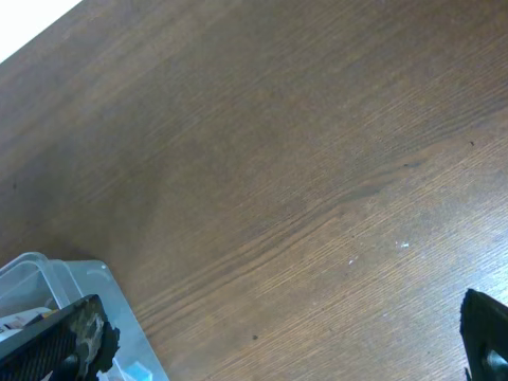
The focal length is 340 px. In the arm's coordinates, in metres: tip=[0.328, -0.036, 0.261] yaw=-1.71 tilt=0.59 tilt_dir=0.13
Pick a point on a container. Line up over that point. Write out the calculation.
Container: at (24, 275)
Spot straight below the gripper: (317, 258)
Error right in the picture ≈ -0.273 m
Error up in the picture ≈ -0.016 m
Picture right, in the arm's axes = (cos(yaw), sin(yaw)) = (cos(-1.71), sin(-1.71)) = (-0.139, -0.990)
Picture up, in the arm's axes = (-sin(yaw), cos(yaw)) = (0.990, -0.139)
Move = error right × picture right + error up × picture up = -0.273 × (-0.139, -0.990) + (-0.016) × (0.990, -0.139) = (0.022, 0.272) m
New position = tip + move = (0.328, -0.036) + (0.022, 0.272) = (0.350, 0.236) m
Distance to move = √(0.022² + 0.272²) = 0.273 m
Lined up before moving (within 0.02 m)? 0.273 ≥ 0.02, so no
